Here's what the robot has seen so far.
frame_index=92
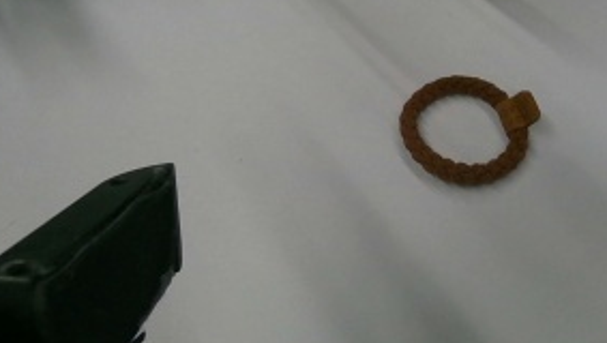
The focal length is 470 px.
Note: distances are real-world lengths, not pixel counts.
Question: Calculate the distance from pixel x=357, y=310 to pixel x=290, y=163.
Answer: 68 millimeters

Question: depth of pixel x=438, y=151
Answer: 194 millimeters

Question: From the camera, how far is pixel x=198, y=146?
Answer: 222 millimeters

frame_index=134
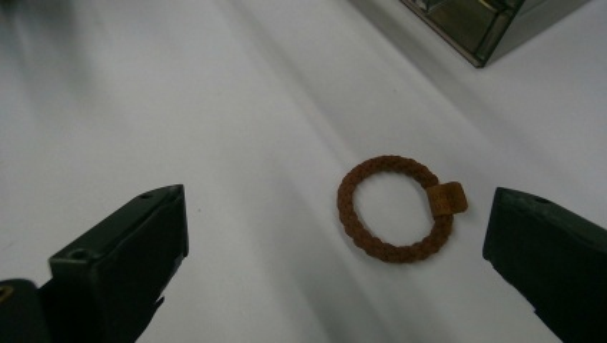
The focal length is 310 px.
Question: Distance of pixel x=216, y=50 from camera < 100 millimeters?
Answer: no

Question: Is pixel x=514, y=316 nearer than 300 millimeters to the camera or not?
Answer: yes

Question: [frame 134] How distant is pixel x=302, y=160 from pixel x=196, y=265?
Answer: 75 millimeters

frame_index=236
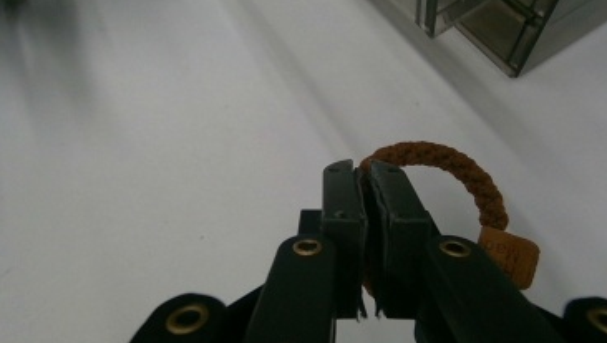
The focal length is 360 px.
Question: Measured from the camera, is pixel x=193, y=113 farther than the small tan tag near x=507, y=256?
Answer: yes

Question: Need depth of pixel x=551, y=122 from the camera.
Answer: 159 millimeters

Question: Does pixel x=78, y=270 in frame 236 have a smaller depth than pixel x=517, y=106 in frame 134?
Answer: no

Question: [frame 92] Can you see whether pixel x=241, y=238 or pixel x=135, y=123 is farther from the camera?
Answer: pixel x=135, y=123

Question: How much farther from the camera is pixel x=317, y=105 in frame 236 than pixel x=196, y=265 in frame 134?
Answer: 39 millimeters

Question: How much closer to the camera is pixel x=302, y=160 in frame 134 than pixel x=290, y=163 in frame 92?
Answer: 42 millimeters

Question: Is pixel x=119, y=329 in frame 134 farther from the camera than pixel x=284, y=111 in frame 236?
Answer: no

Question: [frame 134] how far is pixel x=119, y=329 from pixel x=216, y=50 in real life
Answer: 186 millimeters

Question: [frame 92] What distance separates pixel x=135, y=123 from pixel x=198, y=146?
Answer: 38 millimeters

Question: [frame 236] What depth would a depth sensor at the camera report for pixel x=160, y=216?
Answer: 189 millimeters

